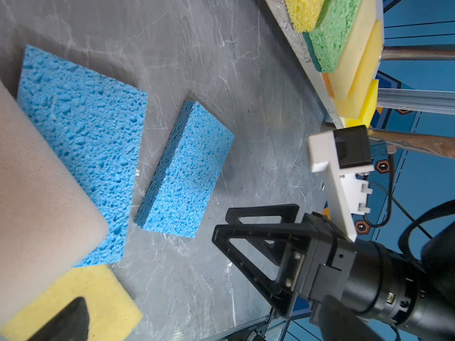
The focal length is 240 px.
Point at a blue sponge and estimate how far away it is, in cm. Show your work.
Pixel: (174, 204)
Edge pixels: (162, 232), (212, 115)
Span in pixels = √((212 - 162)² + (232 - 115)²) = 127 px
True span ≈ 12.0 cm
Depth = focal length · true span / span in pixels = 240 · 12.0 / 127 = 22.7 cm
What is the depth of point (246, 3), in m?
0.256
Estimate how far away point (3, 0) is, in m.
0.124
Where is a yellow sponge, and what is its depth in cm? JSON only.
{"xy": [115, 315], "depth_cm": 21.0}
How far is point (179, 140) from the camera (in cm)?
21.9
